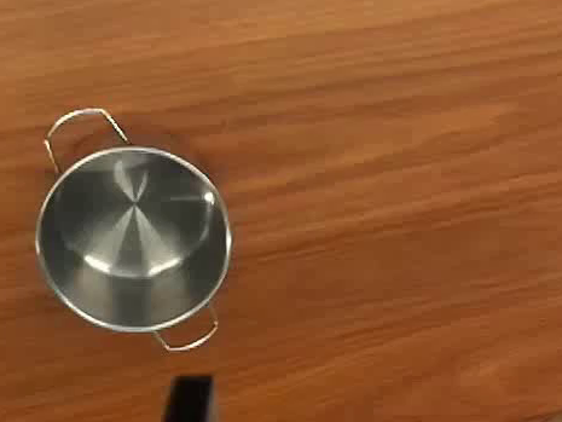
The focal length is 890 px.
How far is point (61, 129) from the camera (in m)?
0.464
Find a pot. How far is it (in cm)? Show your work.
Pixel: (133, 279)
Endpoints: (39, 213), (230, 234)
Span in pixels = √((230 − 39)² + (234 − 213)²) = 192 px
True span ≈ 10.0 cm
Distance = focal length × true span / span in pixels = 890 × 10.0 / 192 = 46.4 cm
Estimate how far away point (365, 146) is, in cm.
50.2
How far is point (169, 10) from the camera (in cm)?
45.3
